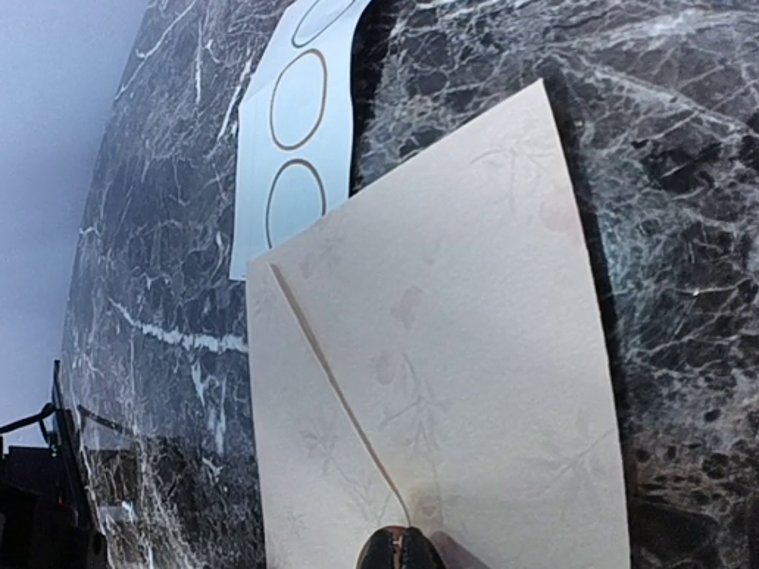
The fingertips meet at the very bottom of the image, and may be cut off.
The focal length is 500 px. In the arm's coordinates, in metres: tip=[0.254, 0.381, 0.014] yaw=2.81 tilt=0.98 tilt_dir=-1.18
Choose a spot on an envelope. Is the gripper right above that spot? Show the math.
Envelope: at (430, 360)
Spot straight below the gripper: (415, 542)
Error right in the picture ≈ 0.006 m
Error up in the picture ≈ 0.039 m
Picture right, in the arm's axes = (cos(yaw), sin(yaw)) = (cos(2.81), sin(2.81)) = (-0.946, 0.326)
Picture up, in the arm's axes = (-sin(yaw), cos(yaw)) = (-0.326, -0.946)
Move = error right * picture right + error up * picture up = 0.006 * (-0.946, 0.326) + 0.039 * (-0.326, -0.946) = (-0.018, -0.035) m
Goal = tip + move = (0.254, 0.381) + (-0.018, -0.035) = (0.236, 0.346) m
Distance to move = sqrt((-0.018)^2 + (-0.035)^2) = 0.039 m
Lined up (within 0.02 m)? 0.039 >= 0.02, so no
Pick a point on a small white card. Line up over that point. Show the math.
Small white card: at (296, 108)
Spot straight below the gripper: (415, 542)
Error right in the picture ≈ -0.043 m
Error up in the picture ≈ 0.119 m
Picture right, in the arm's axes = (cos(yaw), sin(yaw)) = (cos(2.81), sin(2.81)) = (-0.946, 0.326)
Picture up, in the arm's axes = (-sin(yaw), cos(yaw)) = (-0.326, -0.946)
Move = error right * picture right + error up * picture up = -0.043 * (-0.946, 0.326) + 0.119 * (-0.326, -0.946) = (0.002, -0.127) m
Goal = tip + move = (0.254, 0.381) + (0.002, -0.127) = (0.256, 0.254) m
Distance to move = sqrt(0.002^2 + (-0.127)^2) = 0.127 m
Lined up before moving (within 0.02 m)? 0.127 >= 0.02, so no
